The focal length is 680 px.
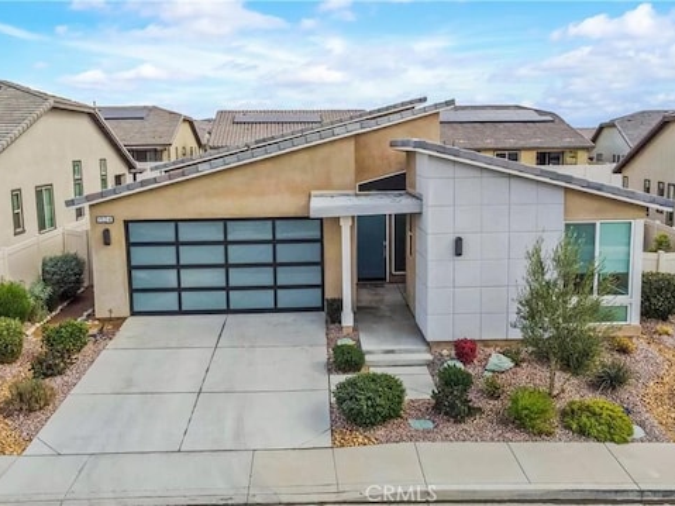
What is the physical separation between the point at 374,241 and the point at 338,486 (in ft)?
31.8

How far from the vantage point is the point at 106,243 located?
1427 centimetres

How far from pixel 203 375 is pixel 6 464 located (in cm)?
348

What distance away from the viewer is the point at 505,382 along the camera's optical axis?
10.8 metres

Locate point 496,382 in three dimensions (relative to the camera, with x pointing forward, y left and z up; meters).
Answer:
(10.36, -2.42, -1.97)

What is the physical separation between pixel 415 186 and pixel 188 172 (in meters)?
4.67

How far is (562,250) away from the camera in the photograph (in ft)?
32.0

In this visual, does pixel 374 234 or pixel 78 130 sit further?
pixel 78 130

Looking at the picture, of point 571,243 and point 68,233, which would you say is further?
point 68,233

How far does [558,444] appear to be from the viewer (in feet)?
29.2

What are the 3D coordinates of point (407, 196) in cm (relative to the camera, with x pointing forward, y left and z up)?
(1379, -143, 114)

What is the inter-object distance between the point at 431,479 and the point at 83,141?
19.3m

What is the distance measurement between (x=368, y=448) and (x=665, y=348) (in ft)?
21.9

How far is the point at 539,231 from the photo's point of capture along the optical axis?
12194mm

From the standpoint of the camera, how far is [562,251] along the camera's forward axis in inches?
383

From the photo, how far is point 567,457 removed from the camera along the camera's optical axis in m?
8.53

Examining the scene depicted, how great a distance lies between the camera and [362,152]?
1564cm

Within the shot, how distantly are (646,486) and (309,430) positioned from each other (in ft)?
13.9

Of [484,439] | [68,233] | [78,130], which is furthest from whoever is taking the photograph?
[78,130]

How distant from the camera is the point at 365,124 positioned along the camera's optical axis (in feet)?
48.9

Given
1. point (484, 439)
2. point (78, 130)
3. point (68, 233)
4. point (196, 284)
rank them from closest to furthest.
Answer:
point (484, 439) < point (196, 284) < point (68, 233) < point (78, 130)

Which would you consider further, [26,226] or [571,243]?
[26,226]

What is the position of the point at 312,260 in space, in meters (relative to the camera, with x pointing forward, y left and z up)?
(14.84, 0.55, -0.15)
